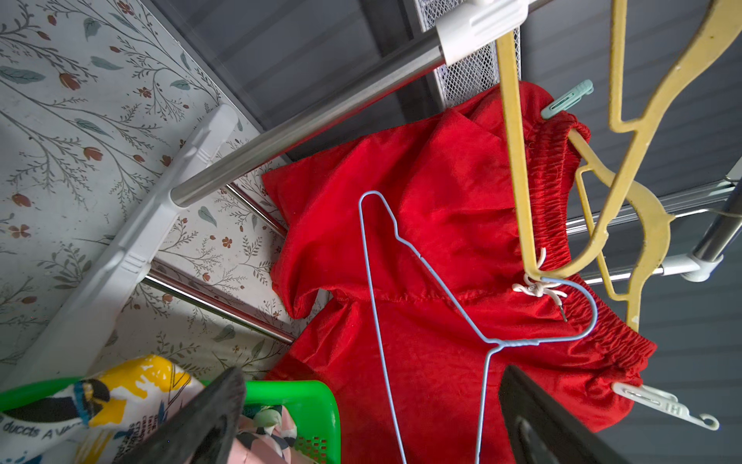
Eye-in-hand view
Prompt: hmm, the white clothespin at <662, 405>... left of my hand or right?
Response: The white clothespin at <662, 405>? right.

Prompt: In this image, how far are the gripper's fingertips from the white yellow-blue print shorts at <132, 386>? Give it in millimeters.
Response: The fingertips are 167mm from the white yellow-blue print shorts at <132, 386>.

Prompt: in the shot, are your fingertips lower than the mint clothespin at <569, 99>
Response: Yes.

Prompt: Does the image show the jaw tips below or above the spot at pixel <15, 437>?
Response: In the image, the jaw tips are above the spot at pixel <15, 437>.

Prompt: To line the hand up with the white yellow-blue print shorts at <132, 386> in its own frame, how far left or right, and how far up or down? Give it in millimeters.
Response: Aligning the claw with the white yellow-blue print shorts at <132, 386> in gripper coordinates takes 148mm left and 65mm down.

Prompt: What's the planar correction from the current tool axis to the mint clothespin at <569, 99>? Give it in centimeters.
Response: To line the gripper up with the mint clothespin at <569, 99> in its own frame, it should move 23.9cm right and 7.9cm up.

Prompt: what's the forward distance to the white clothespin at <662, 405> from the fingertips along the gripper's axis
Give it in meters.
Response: 0.104m in the pointing direction.

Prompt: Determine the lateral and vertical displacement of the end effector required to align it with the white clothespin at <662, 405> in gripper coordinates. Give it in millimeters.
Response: The in-plane displacement from the gripper axis to the white clothespin at <662, 405> amounts to 307mm right and 188mm down.

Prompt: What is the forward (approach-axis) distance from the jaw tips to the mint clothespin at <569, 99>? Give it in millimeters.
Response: Approximately 283mm.

